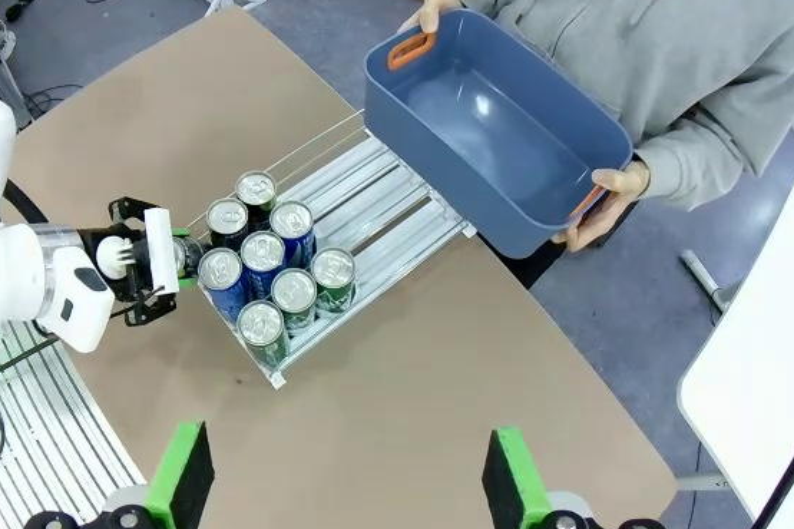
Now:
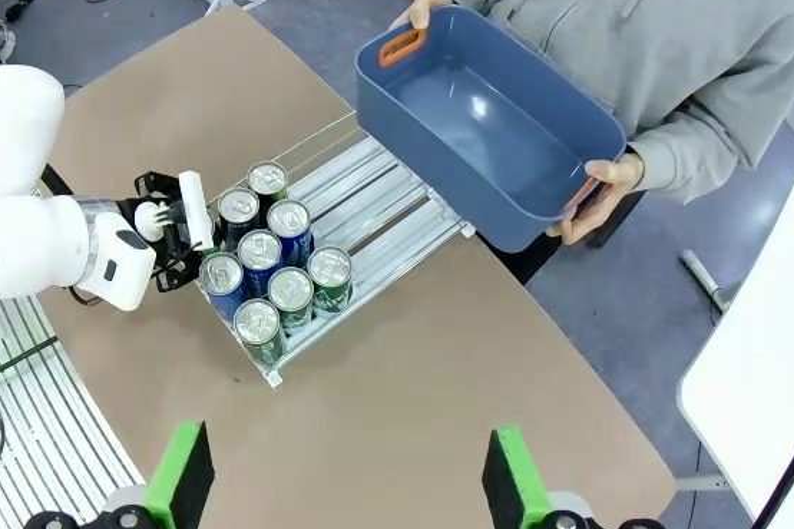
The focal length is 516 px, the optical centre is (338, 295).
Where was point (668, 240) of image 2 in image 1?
[668, 240]
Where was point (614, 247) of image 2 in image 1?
[614, 247]
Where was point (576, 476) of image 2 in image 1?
[578, 476]
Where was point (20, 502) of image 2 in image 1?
[20, 502]
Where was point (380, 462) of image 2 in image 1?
[382, 462]
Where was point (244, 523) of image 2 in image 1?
[246, 524]
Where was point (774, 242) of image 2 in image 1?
[774, 243]
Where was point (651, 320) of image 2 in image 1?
[651, 320]
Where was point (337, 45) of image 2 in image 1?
[337, 45]
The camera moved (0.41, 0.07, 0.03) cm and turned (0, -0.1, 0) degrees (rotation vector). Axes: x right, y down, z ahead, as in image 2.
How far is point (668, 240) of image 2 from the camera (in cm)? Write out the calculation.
Same point in image 1: (668, 240)
Lens distortion: too large to triangulate
Estimated depth ≈ 178.5 cm
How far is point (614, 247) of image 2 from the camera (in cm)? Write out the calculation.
Same point in image 1: (614, 247)
Lens distortion: too large to triangulate
Estimated depth ≈ 176.5 cm
